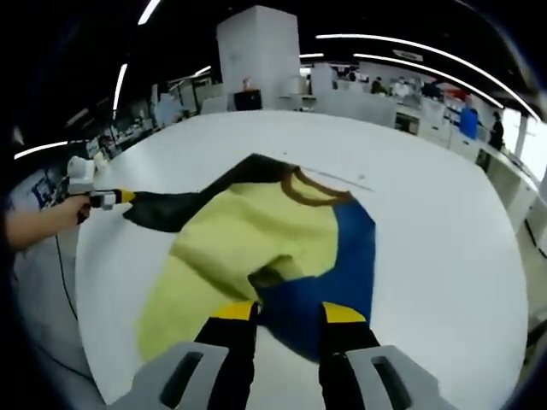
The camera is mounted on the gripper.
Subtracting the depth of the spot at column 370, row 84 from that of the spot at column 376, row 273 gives -332.8cm.
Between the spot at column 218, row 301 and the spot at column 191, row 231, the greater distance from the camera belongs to the spot at column 191, row 231.
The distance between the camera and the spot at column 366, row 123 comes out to 64.1cm.
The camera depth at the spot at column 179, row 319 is 14.7cm.
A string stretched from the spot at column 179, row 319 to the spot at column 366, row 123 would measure 85.2cm.
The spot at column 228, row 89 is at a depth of 253.1cm.
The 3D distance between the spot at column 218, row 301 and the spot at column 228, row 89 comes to 349.7cm.
